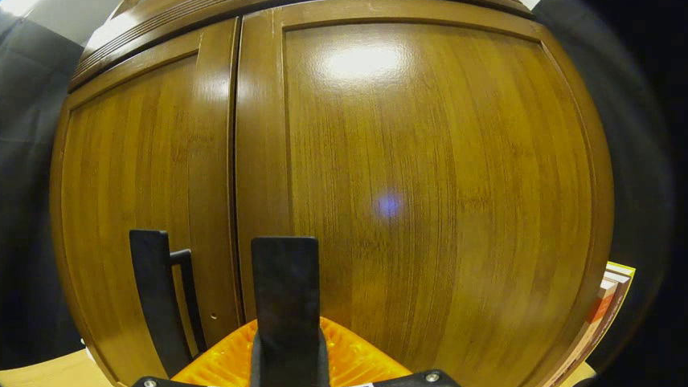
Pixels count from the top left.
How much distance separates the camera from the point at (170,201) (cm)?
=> about 15.9 cm
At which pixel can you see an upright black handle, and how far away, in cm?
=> (285,282), 11.0 cm
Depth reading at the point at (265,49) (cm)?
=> about 15.8 cm
